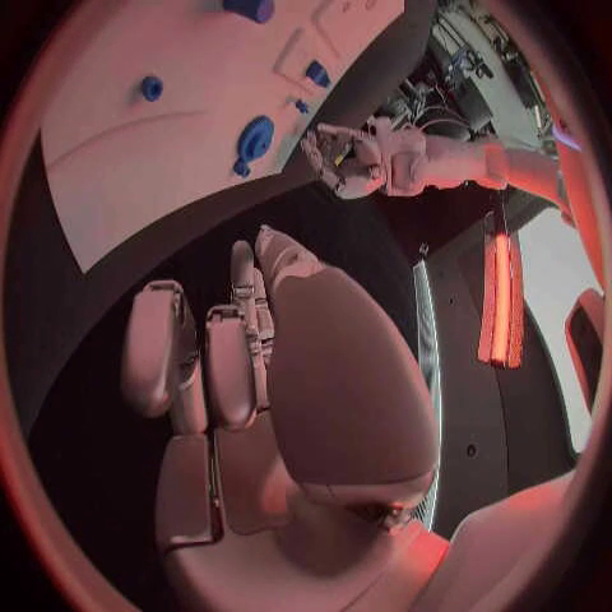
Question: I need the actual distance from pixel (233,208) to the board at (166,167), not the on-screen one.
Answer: ~220 millimeters.

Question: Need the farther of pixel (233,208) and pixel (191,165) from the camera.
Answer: Pixel (233,208).

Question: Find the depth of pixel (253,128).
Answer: ~168 millimeters.

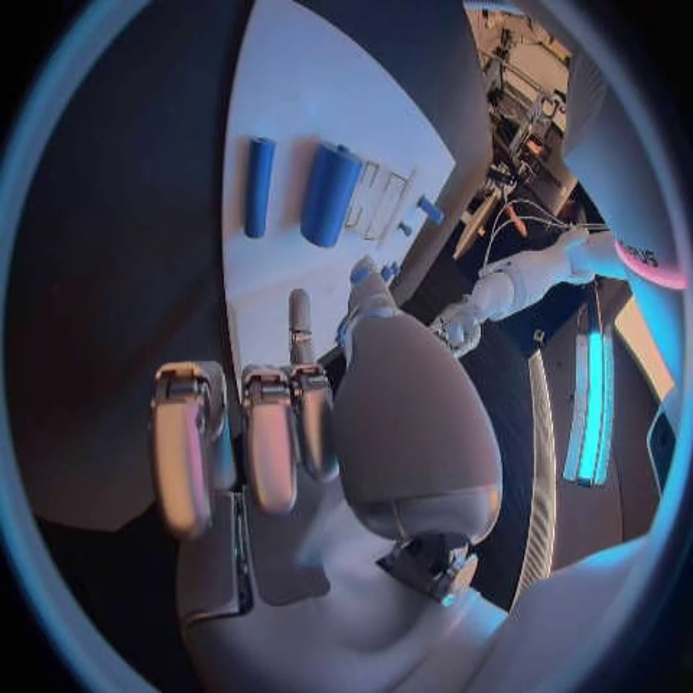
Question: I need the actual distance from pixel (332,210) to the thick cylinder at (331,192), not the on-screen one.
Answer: ~11 millimeters.

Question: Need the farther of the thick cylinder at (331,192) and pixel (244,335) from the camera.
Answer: Pixel (244,335).

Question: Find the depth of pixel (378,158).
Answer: ~155 millimeters.

